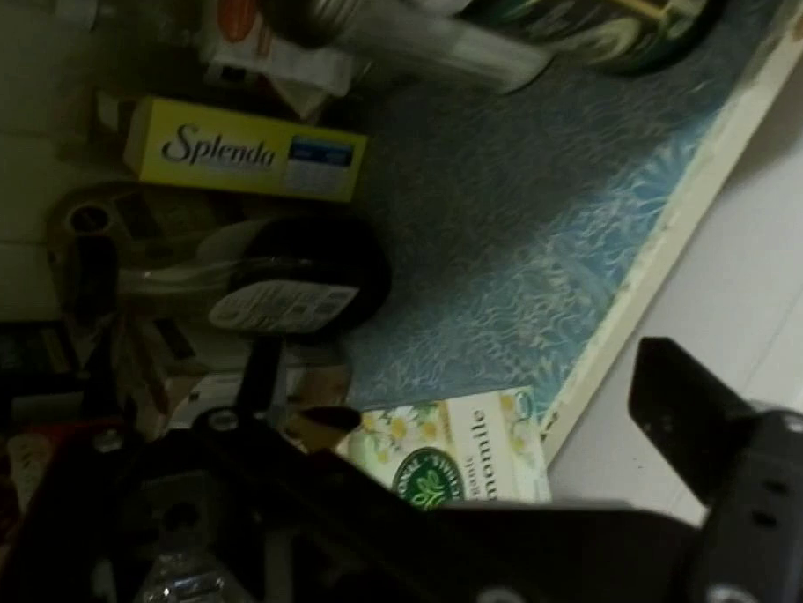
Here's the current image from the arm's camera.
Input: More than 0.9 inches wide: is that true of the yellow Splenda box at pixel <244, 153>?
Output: Yep.
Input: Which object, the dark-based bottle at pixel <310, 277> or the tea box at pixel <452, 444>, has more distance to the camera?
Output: dark-based bottle
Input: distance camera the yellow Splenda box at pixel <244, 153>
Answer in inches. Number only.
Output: 15.1
